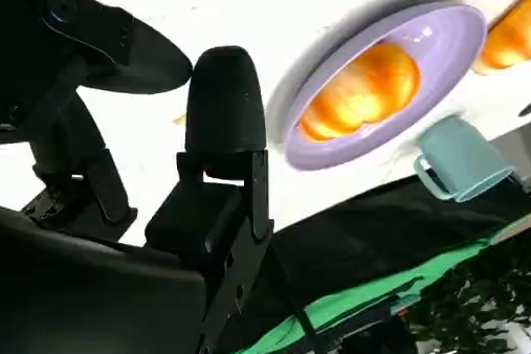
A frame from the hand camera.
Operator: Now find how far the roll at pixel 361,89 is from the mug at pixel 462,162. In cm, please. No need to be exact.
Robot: roughly 29 cm
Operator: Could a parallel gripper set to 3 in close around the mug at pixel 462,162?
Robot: no
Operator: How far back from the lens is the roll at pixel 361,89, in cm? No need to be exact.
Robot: roughly 31 cm
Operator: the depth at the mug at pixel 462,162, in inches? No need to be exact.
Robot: roughly 20 in
